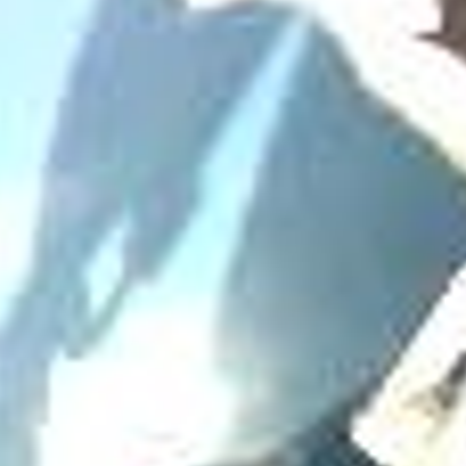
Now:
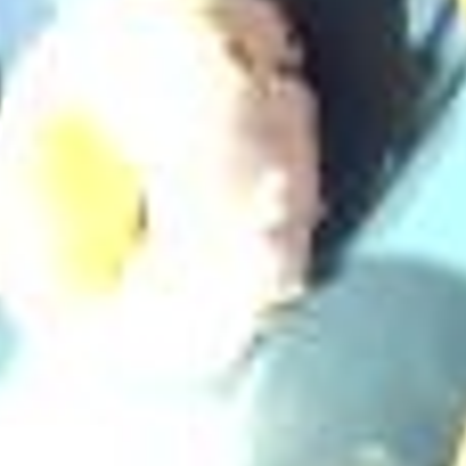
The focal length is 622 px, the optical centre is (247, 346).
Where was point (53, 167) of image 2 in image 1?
out of view
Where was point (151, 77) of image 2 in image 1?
out of view
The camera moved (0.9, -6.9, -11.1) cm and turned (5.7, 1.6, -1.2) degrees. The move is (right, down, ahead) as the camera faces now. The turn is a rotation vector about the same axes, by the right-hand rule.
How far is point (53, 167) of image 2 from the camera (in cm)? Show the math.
In image 1: out of view, so can't triangulate
Depth by eye ≈ 15.6 cm
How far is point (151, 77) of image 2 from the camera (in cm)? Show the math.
In image 1: out of view, so can't triangulate
Depth by eye ≈ 13.6 cm
